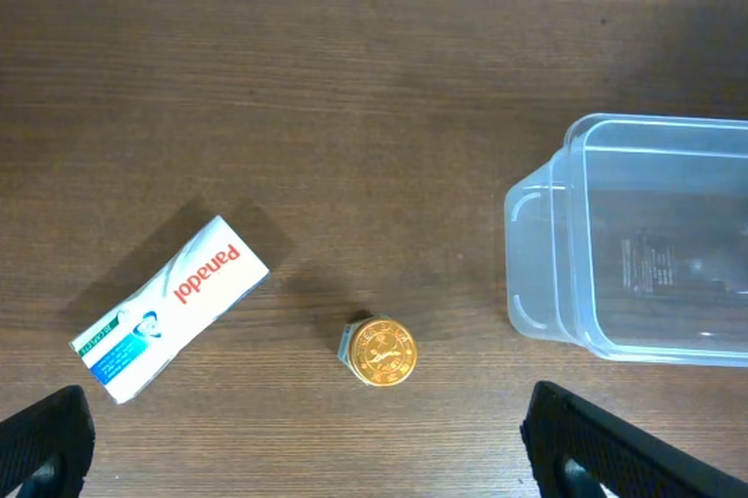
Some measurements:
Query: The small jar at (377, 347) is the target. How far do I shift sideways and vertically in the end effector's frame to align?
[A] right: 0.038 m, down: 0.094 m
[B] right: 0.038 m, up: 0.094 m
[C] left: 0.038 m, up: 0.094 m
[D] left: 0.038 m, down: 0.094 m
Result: A
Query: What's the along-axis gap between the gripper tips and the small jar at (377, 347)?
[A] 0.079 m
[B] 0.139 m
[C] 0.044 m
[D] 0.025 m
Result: B
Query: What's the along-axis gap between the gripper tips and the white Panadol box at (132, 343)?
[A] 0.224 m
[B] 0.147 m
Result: B
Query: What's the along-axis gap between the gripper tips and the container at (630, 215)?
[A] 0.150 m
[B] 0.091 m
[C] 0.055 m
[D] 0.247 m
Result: D
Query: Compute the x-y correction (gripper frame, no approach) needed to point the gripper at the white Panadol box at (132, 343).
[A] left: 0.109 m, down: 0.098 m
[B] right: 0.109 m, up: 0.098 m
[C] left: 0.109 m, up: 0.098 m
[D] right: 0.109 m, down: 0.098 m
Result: A
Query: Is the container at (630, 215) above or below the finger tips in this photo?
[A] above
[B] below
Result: A
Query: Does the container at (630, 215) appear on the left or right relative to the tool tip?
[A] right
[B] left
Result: A
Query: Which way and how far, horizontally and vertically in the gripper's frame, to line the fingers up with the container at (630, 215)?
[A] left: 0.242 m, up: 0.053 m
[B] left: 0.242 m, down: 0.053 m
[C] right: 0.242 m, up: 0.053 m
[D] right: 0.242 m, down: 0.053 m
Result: D
